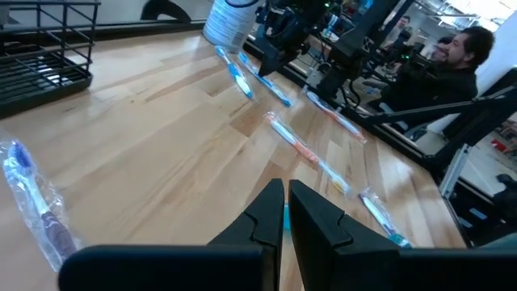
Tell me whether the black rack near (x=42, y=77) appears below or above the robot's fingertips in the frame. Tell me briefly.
The black rack near (x=42, y=77) appears above the robot's fingertips in the frame.
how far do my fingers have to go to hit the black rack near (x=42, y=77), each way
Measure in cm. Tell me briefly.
About 24 cm left, 3 cm up and 19 cm forward.
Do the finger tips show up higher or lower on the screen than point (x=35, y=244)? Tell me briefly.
The finger tips are higher in the picture.
